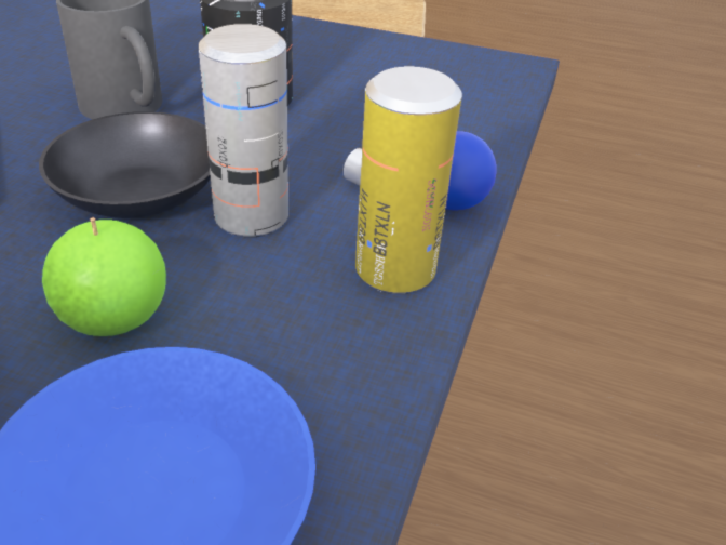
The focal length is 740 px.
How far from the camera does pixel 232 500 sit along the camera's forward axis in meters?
0.350

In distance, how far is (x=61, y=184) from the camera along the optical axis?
0.522m

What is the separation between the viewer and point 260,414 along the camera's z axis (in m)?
0.376

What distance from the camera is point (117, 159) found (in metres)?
0.571

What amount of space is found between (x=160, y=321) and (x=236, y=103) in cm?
14.0

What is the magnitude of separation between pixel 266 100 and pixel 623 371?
136.1cm

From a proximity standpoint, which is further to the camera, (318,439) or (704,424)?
(704,424)

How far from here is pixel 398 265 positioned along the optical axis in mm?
456

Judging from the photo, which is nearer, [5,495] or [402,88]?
[5,495]

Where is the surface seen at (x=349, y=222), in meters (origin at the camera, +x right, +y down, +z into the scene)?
(-0.010, -0.036, 0.535)

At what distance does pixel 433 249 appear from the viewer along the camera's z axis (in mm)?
461

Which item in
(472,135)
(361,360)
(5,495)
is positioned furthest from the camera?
(472,135)

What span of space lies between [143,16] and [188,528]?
427 millimetres

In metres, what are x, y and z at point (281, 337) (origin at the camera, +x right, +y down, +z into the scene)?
(-0.049, 0.039, 0.441)

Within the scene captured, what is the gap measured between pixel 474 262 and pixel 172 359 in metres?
0.218

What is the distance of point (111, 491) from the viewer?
34.9 centimetres

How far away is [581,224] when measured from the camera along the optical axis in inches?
80.22
